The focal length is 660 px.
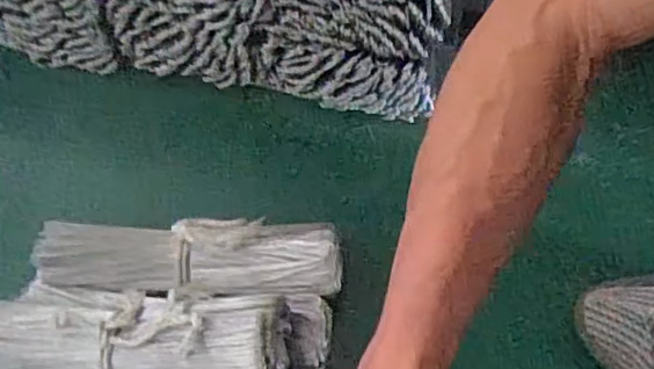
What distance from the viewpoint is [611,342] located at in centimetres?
52.7

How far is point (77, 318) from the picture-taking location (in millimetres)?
476

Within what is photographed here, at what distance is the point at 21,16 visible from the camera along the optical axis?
0.687m

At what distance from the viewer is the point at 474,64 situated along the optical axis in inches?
13.94

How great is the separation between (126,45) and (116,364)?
1.167 ft

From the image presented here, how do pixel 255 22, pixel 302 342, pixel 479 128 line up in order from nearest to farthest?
pixel 479 128
pixel 302 342
pixel 255 22

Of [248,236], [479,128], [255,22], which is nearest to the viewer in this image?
[479,128]

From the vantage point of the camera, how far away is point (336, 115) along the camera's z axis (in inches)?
27.02

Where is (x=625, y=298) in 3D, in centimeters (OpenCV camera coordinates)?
(24.6, 9.4, 54.2)

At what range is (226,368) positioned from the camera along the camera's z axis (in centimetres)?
43.4

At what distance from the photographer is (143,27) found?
673 mm

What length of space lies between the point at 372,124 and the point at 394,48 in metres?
0.095

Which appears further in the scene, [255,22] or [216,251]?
[255,22]

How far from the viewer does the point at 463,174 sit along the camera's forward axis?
326mm

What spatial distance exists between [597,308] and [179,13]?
470 mm

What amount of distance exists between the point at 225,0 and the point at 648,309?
0.456 m

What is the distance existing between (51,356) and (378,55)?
0.384 m

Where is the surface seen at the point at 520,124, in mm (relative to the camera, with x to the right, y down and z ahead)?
(97, -30, 330)

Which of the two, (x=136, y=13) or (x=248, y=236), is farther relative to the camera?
(x=136, y=13)

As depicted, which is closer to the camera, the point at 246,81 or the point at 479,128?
the point at 479,128

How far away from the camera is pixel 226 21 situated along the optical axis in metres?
0.632

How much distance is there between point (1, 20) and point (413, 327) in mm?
599

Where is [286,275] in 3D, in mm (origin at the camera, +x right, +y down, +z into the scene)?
(-33, 74, 538)
